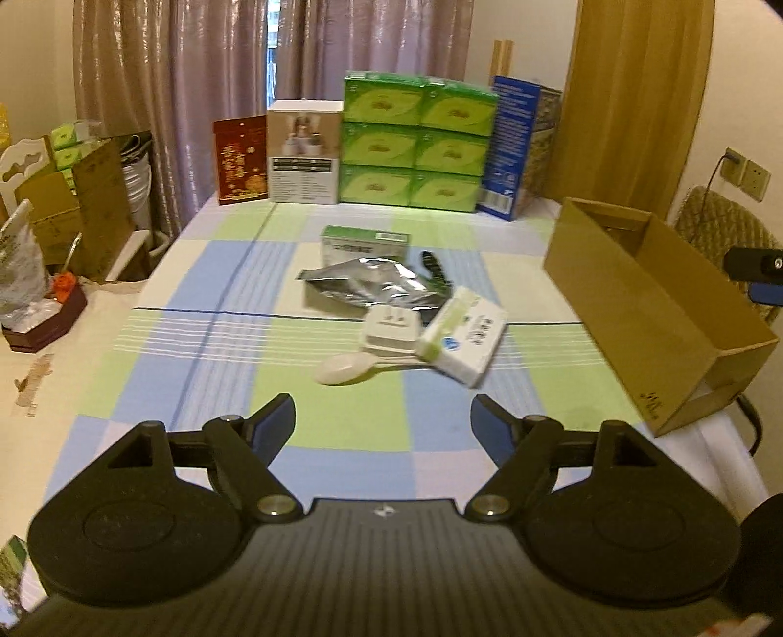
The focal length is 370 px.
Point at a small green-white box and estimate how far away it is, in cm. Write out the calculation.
Position in the image: (365, 243)
Endpoints: (321, 246), (409, 243)
Apparent size = √((409 − 321)² + (246 − 243)²) = 88 px
Real size ≈ 11.7 cm
Distance = focal length × real size ÷ apparent size = 370 × 11.7 ÷ 88 = 49.2 cm
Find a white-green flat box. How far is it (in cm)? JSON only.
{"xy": [464, 340], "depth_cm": 38.0}
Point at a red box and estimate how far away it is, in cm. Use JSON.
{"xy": [240, 159], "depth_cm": 59.0}
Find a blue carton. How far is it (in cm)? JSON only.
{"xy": [517, 145], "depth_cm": 59.9}
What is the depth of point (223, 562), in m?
0.043
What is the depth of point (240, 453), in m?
0.078
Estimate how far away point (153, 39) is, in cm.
97.2
